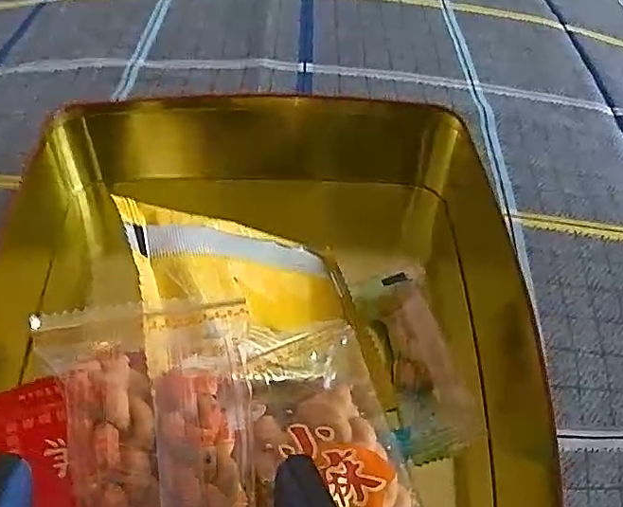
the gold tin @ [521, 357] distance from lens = 17.9 cm
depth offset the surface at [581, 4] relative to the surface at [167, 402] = 32.3 cm
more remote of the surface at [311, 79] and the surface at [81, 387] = The surface at [311, 79]
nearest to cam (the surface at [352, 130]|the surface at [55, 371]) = The surface at [55, 371]
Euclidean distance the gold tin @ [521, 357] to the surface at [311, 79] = 21.4 cm
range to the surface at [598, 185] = 29.7 cm
